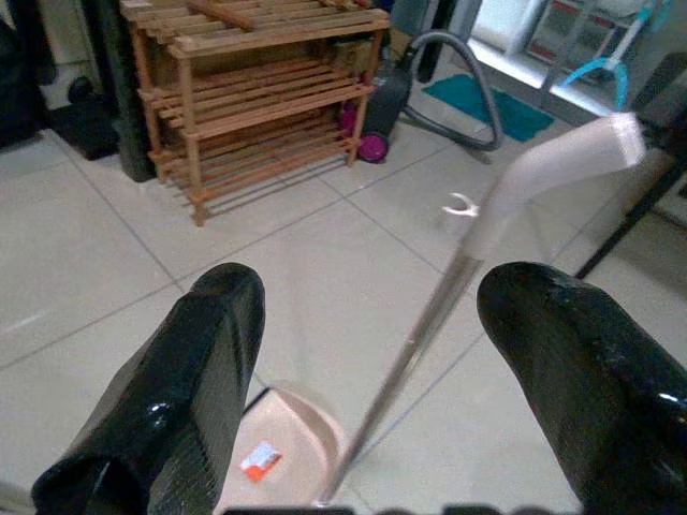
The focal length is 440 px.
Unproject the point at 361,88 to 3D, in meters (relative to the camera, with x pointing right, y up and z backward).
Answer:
(0.047, 0.443, -1.153)

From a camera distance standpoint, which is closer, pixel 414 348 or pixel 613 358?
pixel 613 358

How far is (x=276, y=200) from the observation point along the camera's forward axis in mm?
1189

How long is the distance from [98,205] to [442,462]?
984 mm

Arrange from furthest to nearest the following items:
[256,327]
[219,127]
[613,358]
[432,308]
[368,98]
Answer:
[368,98] → [219,127] → [432,308] → [256,327] → [613,358]

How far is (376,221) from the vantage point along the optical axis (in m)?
1.184

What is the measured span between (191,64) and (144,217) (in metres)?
0.388

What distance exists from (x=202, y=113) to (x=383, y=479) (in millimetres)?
839

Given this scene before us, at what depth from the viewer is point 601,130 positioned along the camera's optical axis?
0.178 metres

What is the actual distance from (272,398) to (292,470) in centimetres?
13.2

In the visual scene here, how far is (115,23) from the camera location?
908mm

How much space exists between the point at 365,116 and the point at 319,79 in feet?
0.581

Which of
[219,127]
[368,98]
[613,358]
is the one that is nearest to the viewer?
[613,358]

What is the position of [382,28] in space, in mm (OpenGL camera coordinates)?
(95, 552, -1053)

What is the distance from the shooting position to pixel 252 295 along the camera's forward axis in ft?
0.310

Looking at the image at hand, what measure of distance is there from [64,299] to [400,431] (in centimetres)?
73.0

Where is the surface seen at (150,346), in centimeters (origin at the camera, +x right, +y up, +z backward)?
(-3.1, -1.4, -6.9)

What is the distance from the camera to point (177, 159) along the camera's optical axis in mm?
1142

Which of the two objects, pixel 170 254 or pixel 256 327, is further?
pixel 170 254

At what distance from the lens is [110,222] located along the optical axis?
41.51 inches

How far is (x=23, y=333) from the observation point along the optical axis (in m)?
0.850

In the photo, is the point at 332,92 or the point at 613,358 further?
the point at 332,92

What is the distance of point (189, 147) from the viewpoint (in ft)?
3.014
